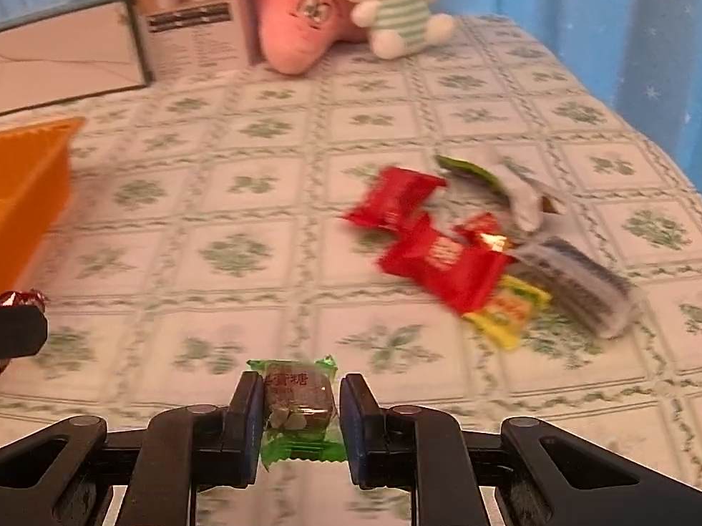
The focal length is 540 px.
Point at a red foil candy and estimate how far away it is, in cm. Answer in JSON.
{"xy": [400, 191], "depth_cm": 35.5}
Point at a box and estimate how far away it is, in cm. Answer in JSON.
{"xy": [193, 6], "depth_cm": 61.0}
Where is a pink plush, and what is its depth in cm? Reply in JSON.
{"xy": [304, 16], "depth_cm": 60.3}
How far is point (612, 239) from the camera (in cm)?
32.9
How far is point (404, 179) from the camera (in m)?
0.361
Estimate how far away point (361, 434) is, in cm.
9.8
